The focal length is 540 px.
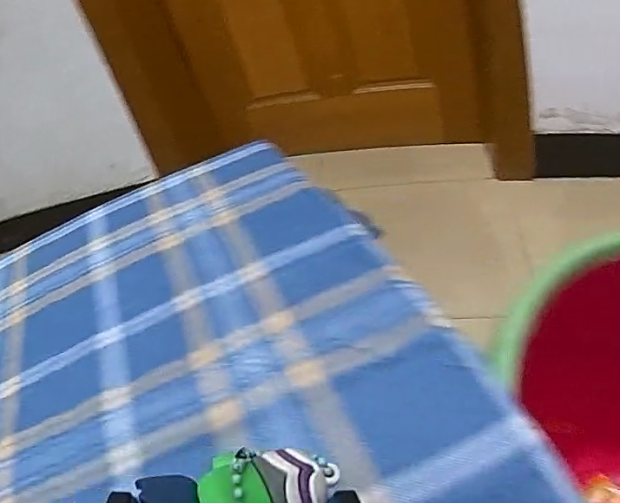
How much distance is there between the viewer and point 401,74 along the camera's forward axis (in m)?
1.395

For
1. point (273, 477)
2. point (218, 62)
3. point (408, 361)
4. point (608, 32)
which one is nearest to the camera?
point (273, 477)

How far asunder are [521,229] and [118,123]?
1.023 meters

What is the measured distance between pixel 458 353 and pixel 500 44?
1084 millimetres

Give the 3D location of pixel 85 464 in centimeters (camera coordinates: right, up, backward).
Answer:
(-9.7, -9.0, -20.2)

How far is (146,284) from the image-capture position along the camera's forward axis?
0.299m

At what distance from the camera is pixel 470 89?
4.521ft

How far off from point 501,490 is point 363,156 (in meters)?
1.406

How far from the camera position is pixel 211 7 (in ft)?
4.399

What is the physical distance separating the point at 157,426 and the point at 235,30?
1.361 meters

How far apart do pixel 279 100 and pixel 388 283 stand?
1.329 metres

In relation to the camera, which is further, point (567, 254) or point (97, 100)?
point (97, 100)

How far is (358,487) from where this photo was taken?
0.563 ft

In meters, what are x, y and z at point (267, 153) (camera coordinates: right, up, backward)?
(-0.030, 0.075, -0.405)

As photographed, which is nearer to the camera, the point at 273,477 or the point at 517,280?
the point at 273,477

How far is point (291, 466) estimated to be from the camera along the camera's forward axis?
0.369 ft

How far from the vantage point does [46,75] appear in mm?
1242

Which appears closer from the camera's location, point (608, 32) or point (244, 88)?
point (608, 32)

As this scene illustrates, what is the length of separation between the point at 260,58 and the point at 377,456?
1.399 m

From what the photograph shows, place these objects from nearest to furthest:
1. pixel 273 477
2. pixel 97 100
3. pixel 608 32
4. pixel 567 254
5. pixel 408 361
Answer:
pixel 273 477, pixel 408 361, pixel 567 254, pixel 608 32, pixel 97 100

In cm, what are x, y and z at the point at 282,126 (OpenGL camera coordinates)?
(-7.1, 37.0, -153.6)

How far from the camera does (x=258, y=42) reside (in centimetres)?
139.9

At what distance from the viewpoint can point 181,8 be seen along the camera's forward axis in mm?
1346
